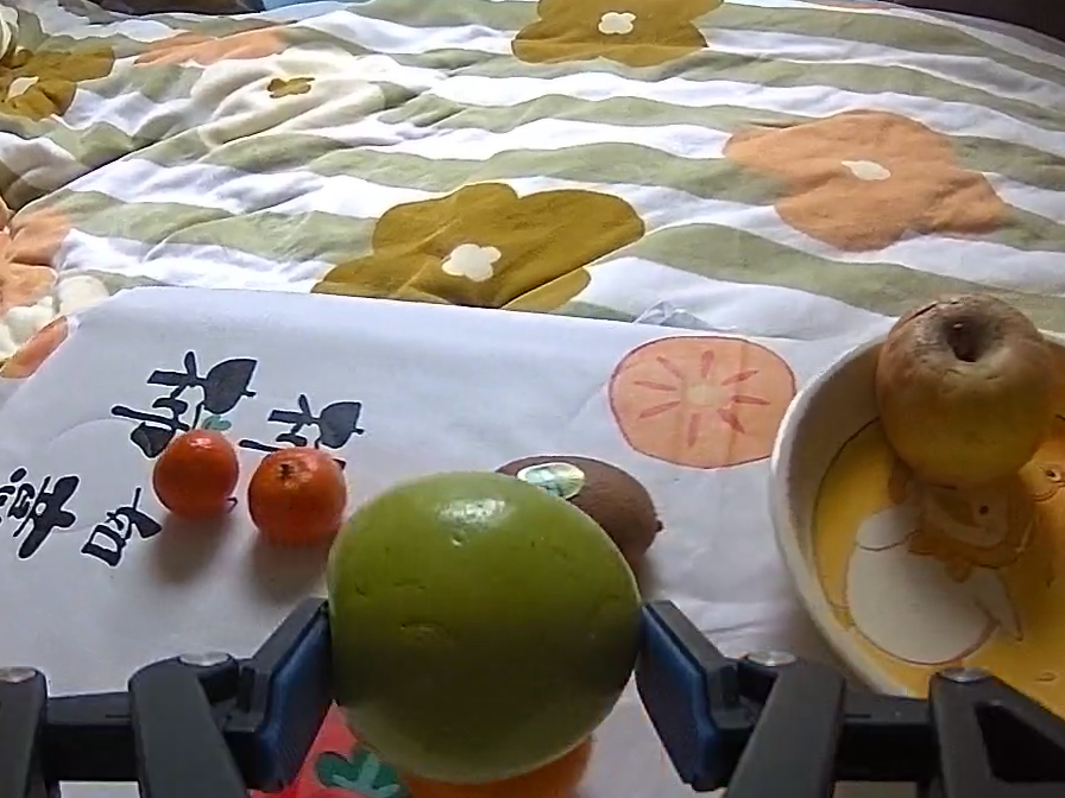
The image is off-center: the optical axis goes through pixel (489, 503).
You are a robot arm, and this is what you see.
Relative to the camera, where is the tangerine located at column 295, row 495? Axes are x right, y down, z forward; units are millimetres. [-69, 32, 326]
